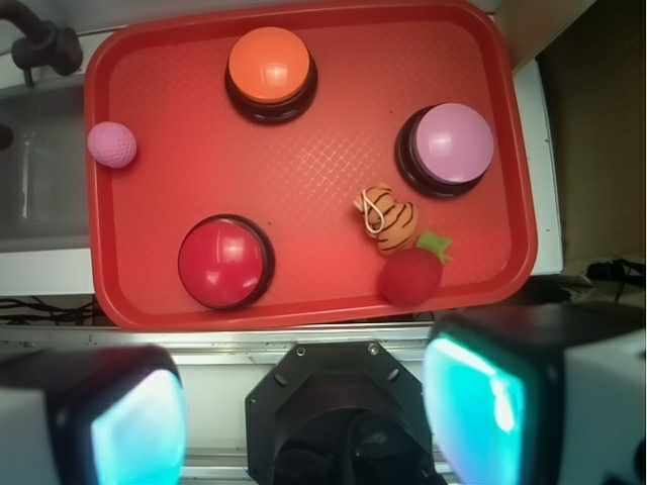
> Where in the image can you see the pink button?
(447, 148)
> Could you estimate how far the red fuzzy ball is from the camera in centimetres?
27.7 centimetres
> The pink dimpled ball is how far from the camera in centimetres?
28.5 centimetres
